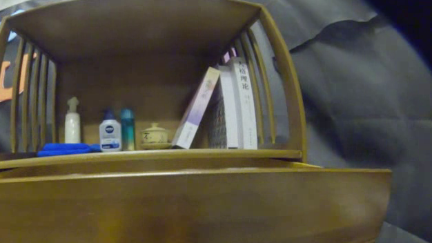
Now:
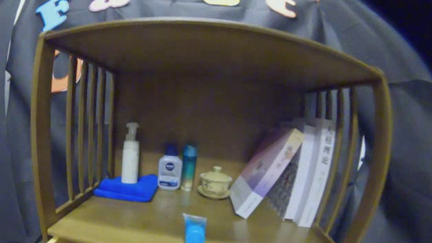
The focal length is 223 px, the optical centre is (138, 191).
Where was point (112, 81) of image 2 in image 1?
[54, 70]
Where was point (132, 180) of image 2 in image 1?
[74, 142]
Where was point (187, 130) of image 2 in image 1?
[122, 100]
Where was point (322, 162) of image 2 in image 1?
[243, 88]
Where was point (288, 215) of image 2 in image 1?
[230, 143]
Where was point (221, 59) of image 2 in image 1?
[139, 30]
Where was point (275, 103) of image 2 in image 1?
[197, 67]
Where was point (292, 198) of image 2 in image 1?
[228, 126]
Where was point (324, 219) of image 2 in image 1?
[265, 138]
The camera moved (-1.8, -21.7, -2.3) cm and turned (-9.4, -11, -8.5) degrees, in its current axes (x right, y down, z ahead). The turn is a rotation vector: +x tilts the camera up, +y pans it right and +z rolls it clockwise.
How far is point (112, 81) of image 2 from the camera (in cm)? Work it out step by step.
Match in image 1: (54, 70)
Lens distortion: too large to triangulate
Depth by eye ≈ 53.1 cm
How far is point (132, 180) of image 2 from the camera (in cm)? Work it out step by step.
Match in image 1: (74, 142)
Lens distortion: too large to triangulate
Depth by eye ≈ 59.7 cm
